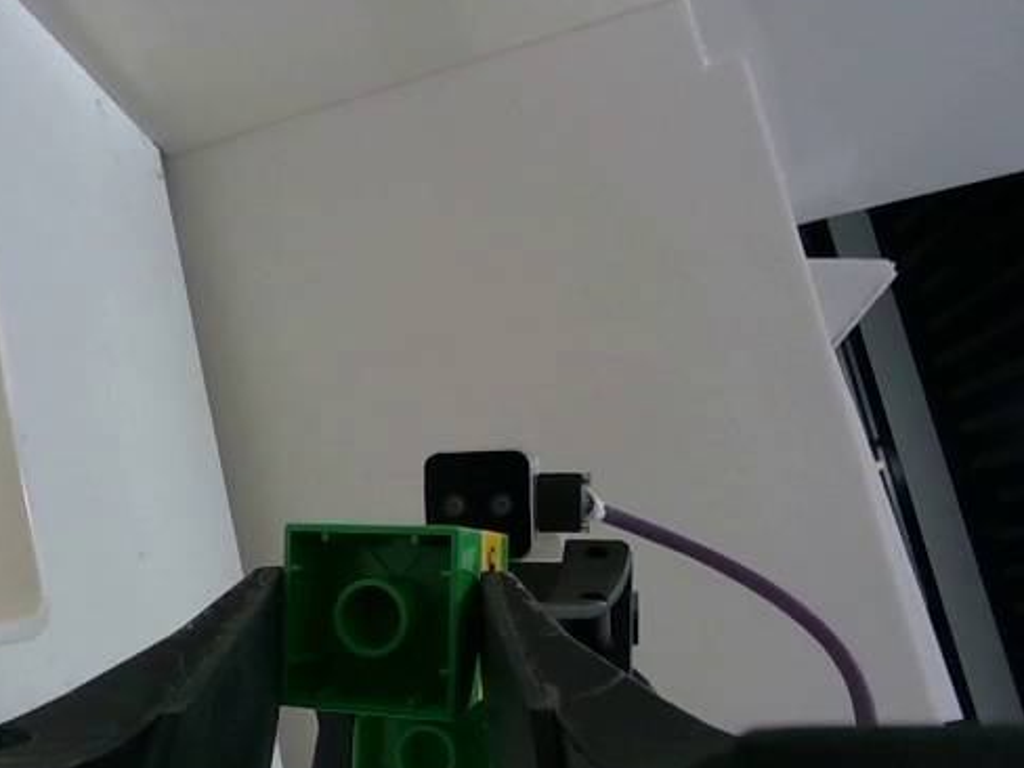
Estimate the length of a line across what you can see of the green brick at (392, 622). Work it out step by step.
Physical size ≈ 3.1 cm
Opposite edges: (390, 715), (396, 526)
Size in pixels = √((396 − 390)² + (715 − 526)²) = 189 px
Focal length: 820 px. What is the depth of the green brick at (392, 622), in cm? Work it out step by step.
Distance from the camera = focal length × physical size / size in pixels = 820 × 3.1 / 189 = 13.4 cm
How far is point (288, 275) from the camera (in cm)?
77.4
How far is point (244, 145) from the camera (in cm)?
79.2
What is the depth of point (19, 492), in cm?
27.0
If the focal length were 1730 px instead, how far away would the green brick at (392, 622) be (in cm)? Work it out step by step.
Distance from the camera = focal length × physical size / size in pixels = 1730 × 3.1 / 189 = 28.4 cm
